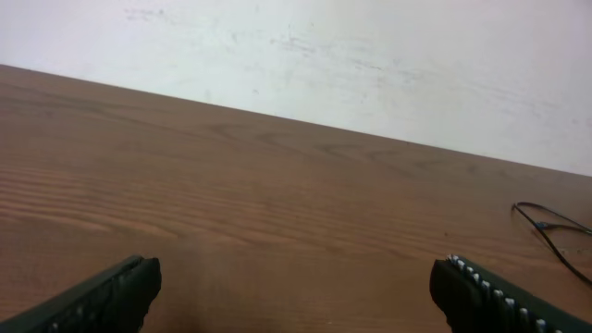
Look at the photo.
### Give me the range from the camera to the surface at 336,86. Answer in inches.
23.3

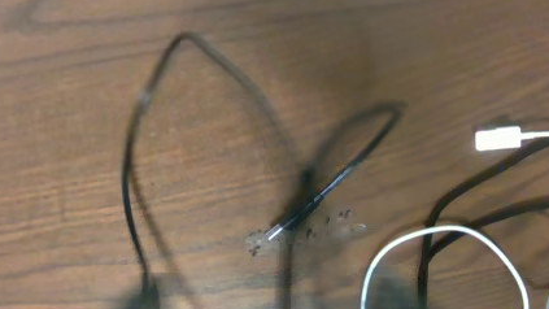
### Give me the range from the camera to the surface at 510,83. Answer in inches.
11.7

